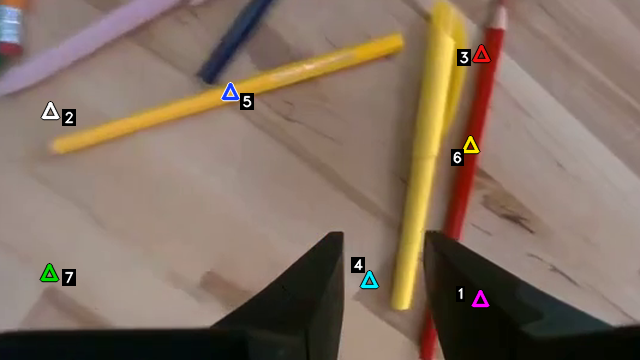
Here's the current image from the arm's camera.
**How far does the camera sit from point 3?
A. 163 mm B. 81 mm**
A

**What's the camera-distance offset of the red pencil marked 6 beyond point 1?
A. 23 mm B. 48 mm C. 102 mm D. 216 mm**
C

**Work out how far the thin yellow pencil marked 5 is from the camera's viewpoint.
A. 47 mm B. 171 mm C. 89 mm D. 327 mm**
B

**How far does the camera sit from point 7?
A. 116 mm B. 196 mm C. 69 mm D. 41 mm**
B

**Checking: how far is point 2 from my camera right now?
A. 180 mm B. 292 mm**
A

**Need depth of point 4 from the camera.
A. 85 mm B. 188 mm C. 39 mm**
B

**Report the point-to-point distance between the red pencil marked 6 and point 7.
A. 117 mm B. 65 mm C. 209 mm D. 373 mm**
C

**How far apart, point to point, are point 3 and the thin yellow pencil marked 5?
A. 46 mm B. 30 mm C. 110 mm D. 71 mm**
C

